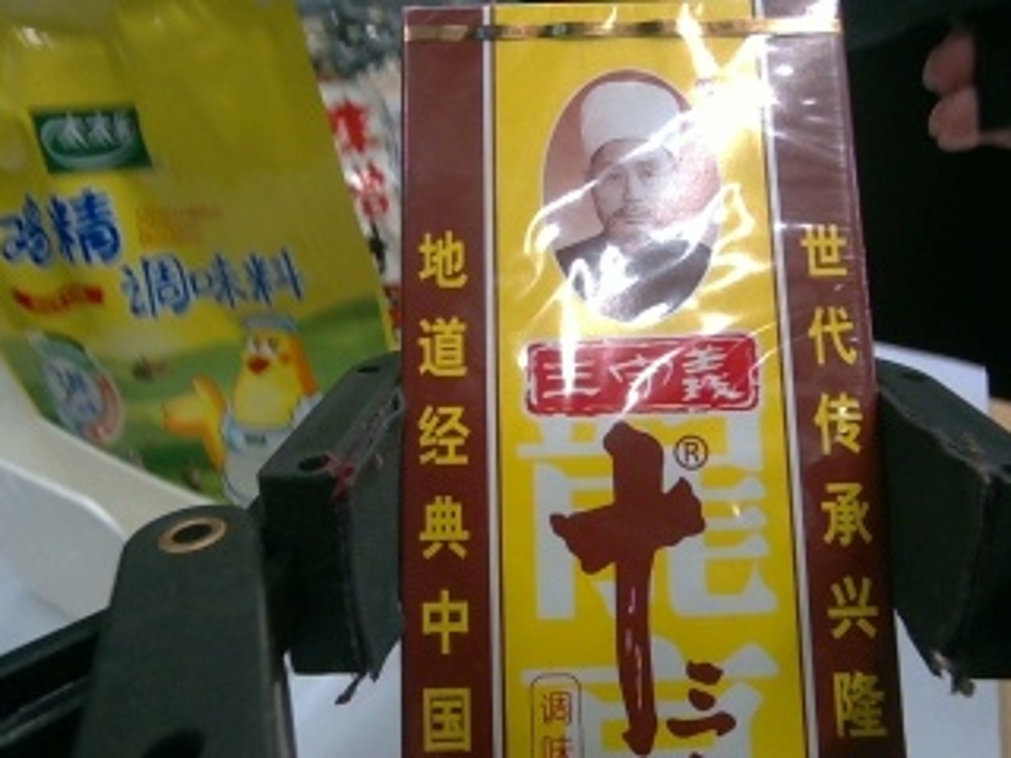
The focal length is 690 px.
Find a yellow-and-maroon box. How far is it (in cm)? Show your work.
Location: (627, 393)
Edge pixels: (406, 385), (874, 377)
Span in the image = √((874 - 406)² + (385 - 377)²) = 468 px
Actual span ≈ 5.2 cm
Distance = focal length × actual span / span in the image = 690 × 5.2 / 468 = 7.7 cm
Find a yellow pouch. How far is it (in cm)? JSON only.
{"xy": [153, 238], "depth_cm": 22.0}
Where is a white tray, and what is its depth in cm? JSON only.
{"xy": [11, 487], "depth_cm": 20.0}
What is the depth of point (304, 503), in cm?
6.1
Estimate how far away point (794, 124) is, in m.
0.081
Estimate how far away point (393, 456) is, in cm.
7.3
